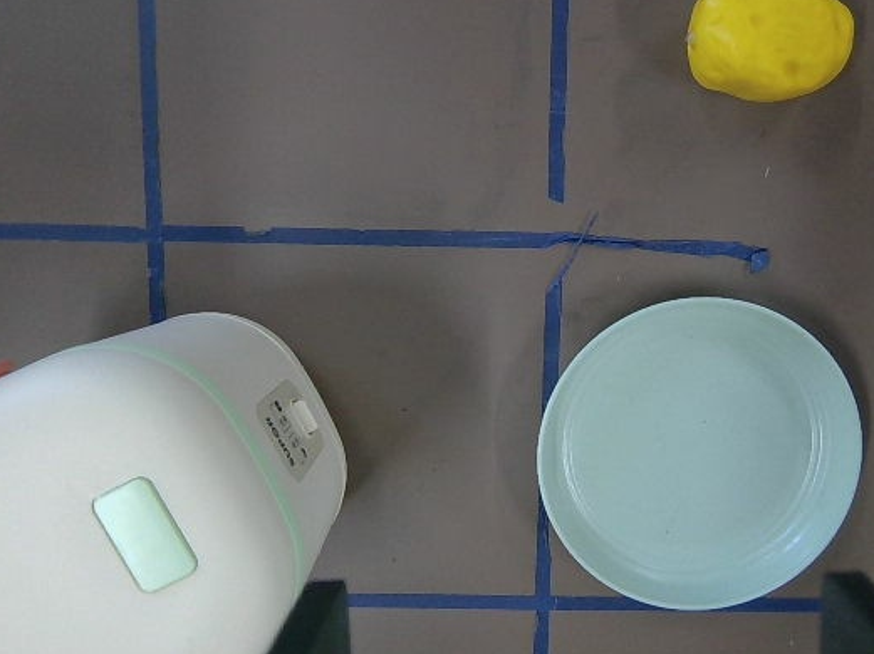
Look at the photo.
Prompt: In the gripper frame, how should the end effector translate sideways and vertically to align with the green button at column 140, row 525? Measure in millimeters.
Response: 165 mm left, 41 mm down

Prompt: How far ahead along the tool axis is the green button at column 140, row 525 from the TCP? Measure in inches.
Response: About 6 in

